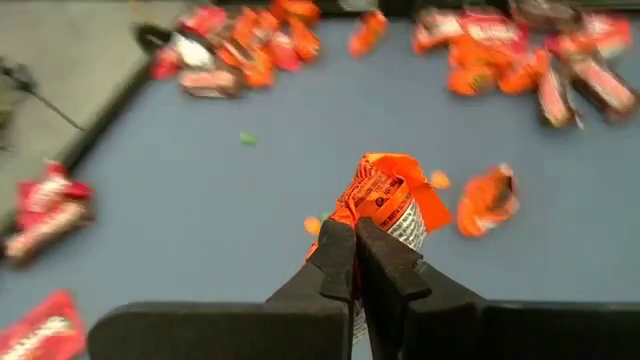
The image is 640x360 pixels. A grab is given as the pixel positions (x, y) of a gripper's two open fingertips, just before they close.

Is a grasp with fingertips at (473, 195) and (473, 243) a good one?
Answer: No

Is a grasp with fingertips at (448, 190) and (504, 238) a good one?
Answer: Yes

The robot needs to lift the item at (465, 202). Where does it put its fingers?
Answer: [[439, 187], [517, 243]]

